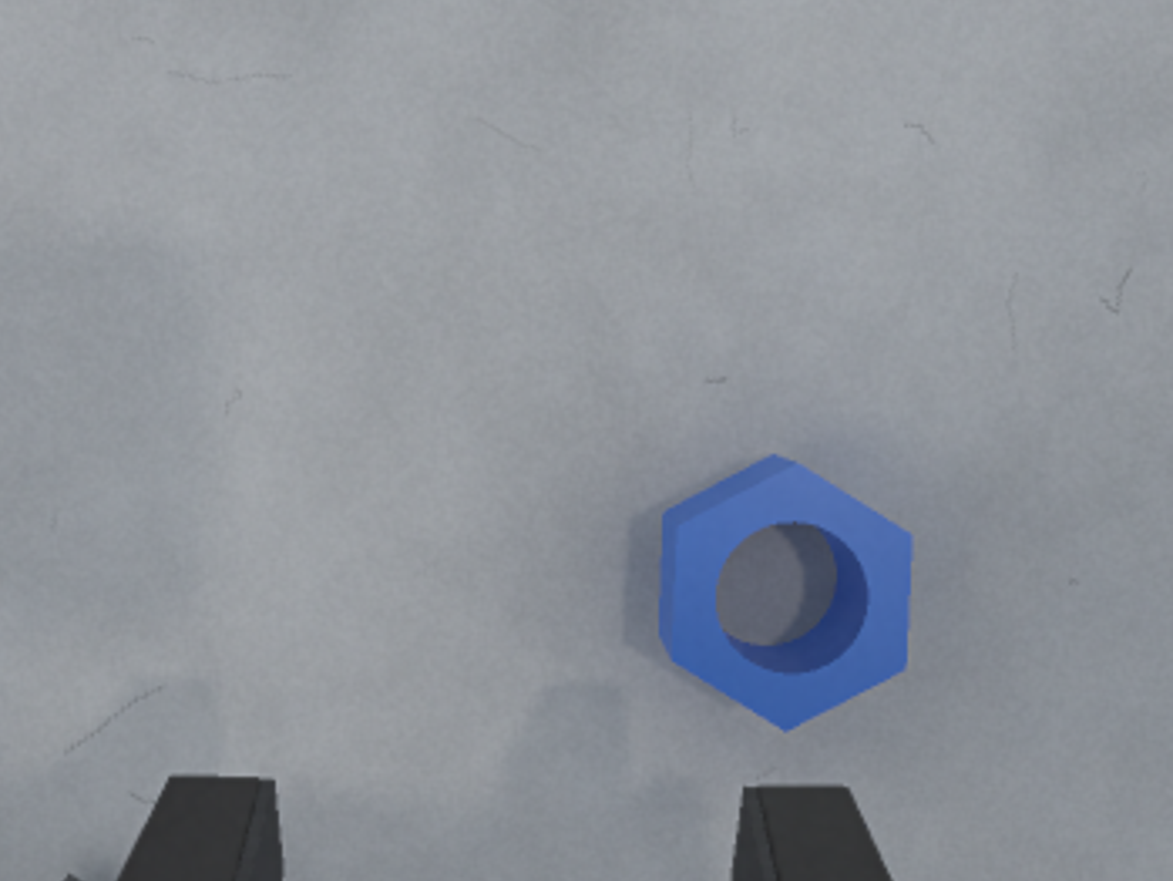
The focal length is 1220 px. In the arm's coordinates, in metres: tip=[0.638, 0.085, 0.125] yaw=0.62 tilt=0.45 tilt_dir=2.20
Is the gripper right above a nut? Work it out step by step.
Nut: pixel (835, 640)
Going straight down, the gripper lands at: (512, 685)
Offset right in the image: about 0.037 m
Offset up in the image: about 0.008 m
Image right, in the arm's axes = (cos(yaw), sin(yaw)) = (cos(0.62), sin(0.62)) = (0.814, 0.581)
Image up, in the arm's axes = (-sin(yaw), cos(yaw)) = (-0.581, 0.814)
Move = offset right * image right + offset up * image up = 0.037 * (0.814, 0.581) + 0.008 * (-0.581, 0.814) = (0.025, 0.028) m
New position = tip + move = (0.638, 0.085) + (0.025, 0.028) = (0.663, 0.113) m
Length of the move = sqrt(0.025^2 + 0.028^2) = 0.038 m
Lined up (within 0.02 m)? 0.038 >= 0.02, so no
